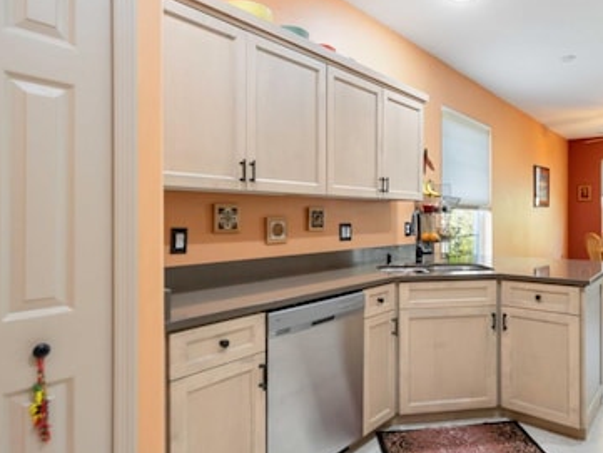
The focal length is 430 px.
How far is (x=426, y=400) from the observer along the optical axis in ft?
7.95

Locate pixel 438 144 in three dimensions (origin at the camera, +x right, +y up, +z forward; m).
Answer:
(1.24, 0.73, 3.62)

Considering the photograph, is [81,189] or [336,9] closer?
[81,189]

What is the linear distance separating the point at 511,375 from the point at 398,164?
1.48 m

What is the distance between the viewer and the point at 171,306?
172cm

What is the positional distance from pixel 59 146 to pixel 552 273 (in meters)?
2.38

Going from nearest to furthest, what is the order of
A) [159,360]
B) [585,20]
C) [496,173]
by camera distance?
[159,360] < [585,20] < [496,173]

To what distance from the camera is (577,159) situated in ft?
23.0

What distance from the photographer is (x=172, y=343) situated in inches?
60.8

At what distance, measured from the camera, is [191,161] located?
182 centimetres

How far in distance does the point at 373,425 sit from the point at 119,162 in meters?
1.80

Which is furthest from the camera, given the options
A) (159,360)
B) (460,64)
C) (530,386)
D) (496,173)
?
(496,173)

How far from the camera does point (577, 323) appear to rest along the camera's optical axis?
2.05 m

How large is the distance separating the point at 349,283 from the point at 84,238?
126cm

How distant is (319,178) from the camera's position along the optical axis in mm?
2286

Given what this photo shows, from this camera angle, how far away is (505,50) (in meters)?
3.44

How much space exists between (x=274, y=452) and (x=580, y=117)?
608 centimetres

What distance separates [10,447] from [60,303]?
1.15ft

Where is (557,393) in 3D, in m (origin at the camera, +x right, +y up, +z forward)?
(1.43, -0.93, 2.16)

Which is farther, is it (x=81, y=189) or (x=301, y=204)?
(x=301, y=204)

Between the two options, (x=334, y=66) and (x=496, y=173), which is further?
(x=496, y=173)

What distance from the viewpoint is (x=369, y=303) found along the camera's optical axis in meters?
2.23

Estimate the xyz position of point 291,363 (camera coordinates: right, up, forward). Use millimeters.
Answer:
(-17, -574, 1872)
